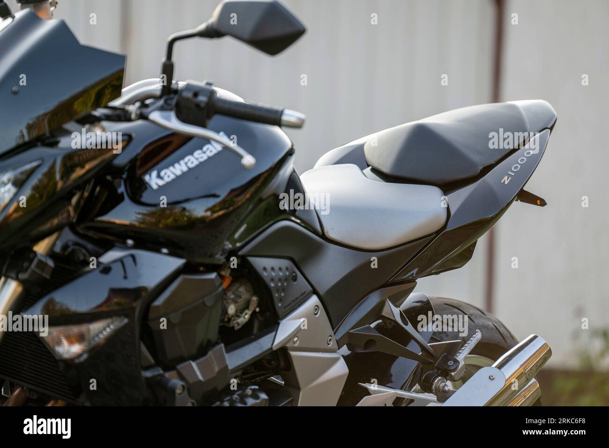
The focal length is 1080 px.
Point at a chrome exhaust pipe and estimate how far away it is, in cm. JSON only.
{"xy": [506, 378], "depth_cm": 226.7}
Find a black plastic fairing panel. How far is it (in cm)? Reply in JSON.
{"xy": [332, 264], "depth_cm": 207.8}
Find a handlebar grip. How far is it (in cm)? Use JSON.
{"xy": [248, 111], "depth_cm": 181.5}
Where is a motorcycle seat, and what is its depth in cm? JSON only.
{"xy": [447, 142], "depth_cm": 230.2}
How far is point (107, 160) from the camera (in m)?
1.771
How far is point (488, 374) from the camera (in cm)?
225.5
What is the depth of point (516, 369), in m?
2.303
